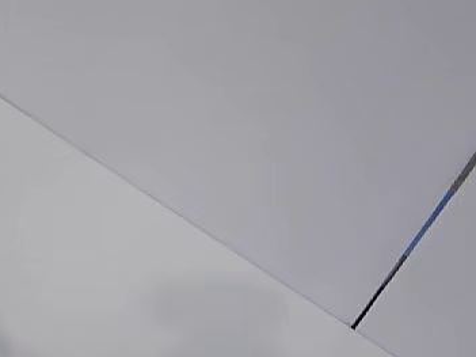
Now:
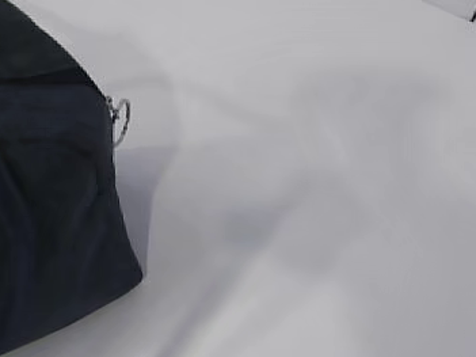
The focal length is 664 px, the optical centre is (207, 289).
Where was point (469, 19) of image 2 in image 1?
[350, 325]
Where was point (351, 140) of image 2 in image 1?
out of view
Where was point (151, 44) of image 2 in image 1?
out of view
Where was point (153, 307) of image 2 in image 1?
out of view
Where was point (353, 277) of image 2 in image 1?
out of view
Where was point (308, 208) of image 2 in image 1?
out of view
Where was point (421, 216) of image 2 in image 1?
out of view
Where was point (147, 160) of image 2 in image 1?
out of view
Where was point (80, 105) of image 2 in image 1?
out of view
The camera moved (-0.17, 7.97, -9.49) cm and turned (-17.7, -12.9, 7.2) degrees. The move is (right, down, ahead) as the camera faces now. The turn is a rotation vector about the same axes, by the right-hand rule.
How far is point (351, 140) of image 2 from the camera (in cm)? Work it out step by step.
In image 1: out of view, so can't triangulate
Depth by eye ≈ 52.1 cm
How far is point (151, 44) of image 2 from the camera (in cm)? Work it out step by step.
In image 1: out of view, so can't triangulate
Depth by eye ≈ 56.1 cm
